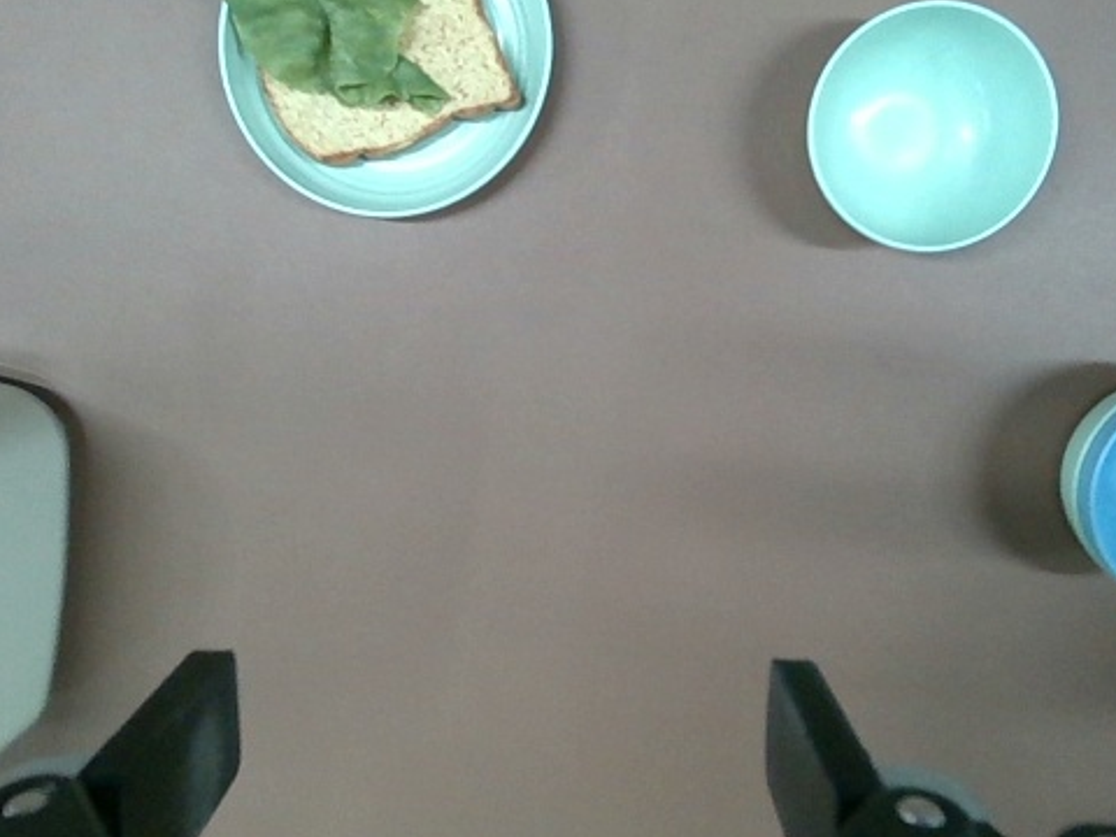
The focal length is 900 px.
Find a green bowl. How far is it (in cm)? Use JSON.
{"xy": [933, 124], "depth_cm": 53.1}
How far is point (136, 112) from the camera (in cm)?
56.4
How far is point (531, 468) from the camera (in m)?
0.582
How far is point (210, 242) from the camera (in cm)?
57.3
